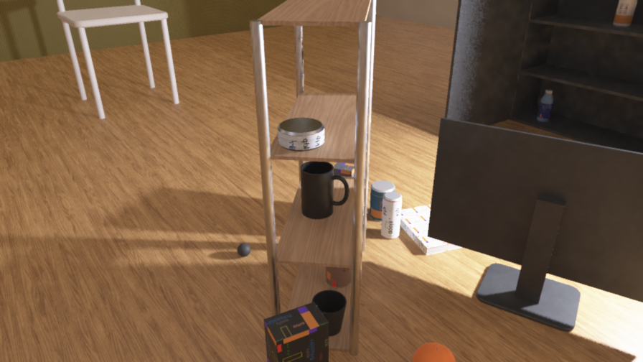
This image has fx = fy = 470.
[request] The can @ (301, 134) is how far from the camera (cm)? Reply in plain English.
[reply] Depth: 80.9 cm.
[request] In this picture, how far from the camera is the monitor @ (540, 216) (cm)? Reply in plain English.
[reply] It's roughly 102.8 cm from the lens.
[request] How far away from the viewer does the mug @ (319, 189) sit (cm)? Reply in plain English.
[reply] It's about 101.2 cm away.
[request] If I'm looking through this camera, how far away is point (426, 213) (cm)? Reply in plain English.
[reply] Depth: 145.5 cm.
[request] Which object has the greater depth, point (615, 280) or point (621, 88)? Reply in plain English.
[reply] Point (621, 88) lies farther out.
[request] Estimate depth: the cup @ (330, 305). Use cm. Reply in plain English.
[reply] It's roughly 106.6 cm from the lens.
